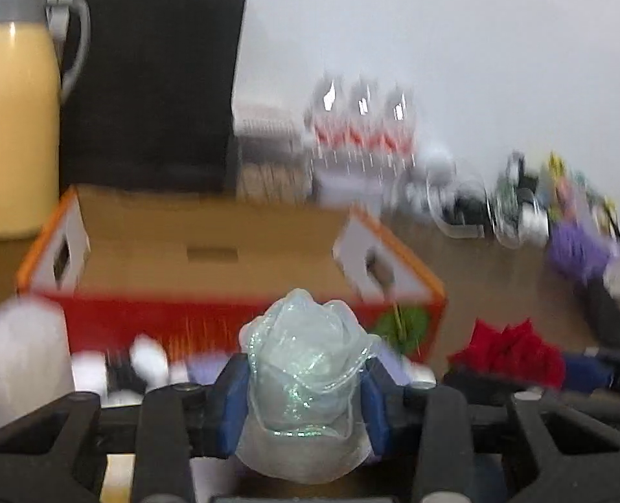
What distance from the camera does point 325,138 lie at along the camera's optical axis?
2.499 ft

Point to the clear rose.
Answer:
[305,384]

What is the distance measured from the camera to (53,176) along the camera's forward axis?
54.0cm

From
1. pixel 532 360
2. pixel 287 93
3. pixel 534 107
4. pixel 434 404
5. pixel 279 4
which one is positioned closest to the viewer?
pixel 434 404

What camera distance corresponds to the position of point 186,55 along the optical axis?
0.61 m

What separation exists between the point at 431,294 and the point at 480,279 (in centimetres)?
25.4

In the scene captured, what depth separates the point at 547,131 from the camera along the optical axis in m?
0.90

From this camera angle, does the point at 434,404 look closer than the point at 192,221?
Yes

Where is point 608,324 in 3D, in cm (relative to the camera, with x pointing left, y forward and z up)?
(-35.5, 49.3, -8.8)

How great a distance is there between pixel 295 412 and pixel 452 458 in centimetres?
6.2

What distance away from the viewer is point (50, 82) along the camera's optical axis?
487 millimetres

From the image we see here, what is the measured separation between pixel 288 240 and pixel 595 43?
0.82 m

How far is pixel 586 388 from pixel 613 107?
3.251 feet

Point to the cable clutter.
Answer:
[536,202]

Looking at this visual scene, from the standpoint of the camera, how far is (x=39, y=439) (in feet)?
0.26

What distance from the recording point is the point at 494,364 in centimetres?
20.1

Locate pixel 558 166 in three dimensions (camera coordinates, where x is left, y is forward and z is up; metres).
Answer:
(-0.515, 0.898, 0.176)

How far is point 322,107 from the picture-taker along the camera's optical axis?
0.77 meters

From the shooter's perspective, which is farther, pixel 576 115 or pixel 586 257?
pixel 576 115
